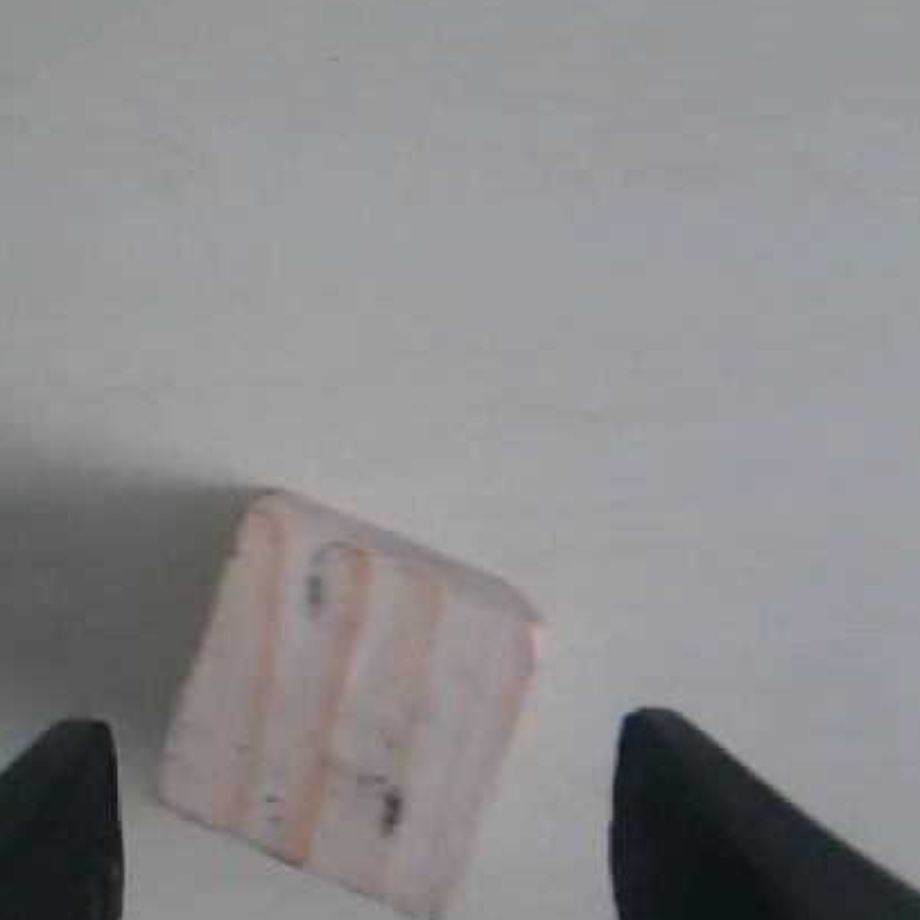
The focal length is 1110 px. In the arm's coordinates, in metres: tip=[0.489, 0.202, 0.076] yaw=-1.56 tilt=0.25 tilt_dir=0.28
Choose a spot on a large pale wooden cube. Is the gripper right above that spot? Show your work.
Large pale wooden cube: pixel (349, 706)
Where the gripper would land: (379, 674)
Gap right in the image ≈ -0.004 m
Gap up in the image ≈ -0.005 m
Image right, in the arm's axes = (cos(yaw), sin(yaw)) = (cos(-1.56), sin(-1.56)) = (0.011, -1.000)
Image up, in the arm's axes = (-sin(yaw), cos(yaw)) = (1.000, 0.011)
Move = gap right * image right + gap up * image up = -0.004 * (0.011, -1.000) + (-0.005) * (1.000, 0.011) = (-0.005, 0.004) m
New position = tip + move = (0.489, 0.202) + (-0.005, 0.004) = (0.484, 0.206) m
Distance to move = sqrt((-0.005)^2 + 0.004^2) = 0.006 m
Lined up (within 0.02 m)? 0.006 < 0.02, so yes
